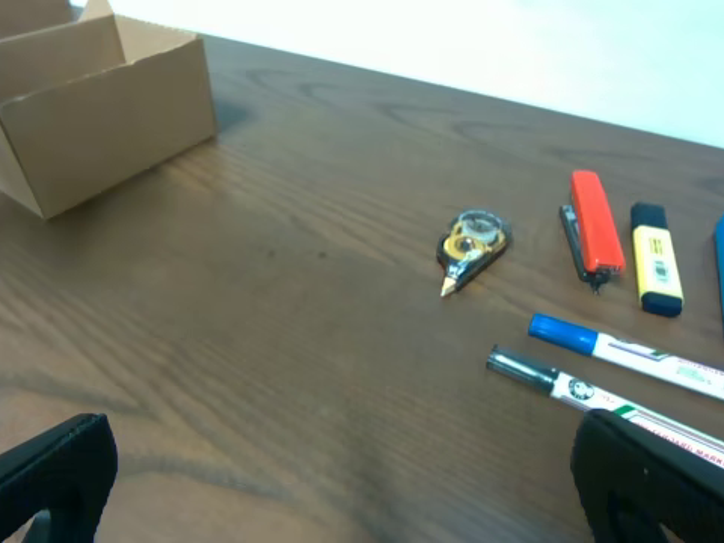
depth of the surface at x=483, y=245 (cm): 36.3
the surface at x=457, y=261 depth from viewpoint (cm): 35.1
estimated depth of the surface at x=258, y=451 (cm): 24.9
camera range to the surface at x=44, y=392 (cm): 26.7
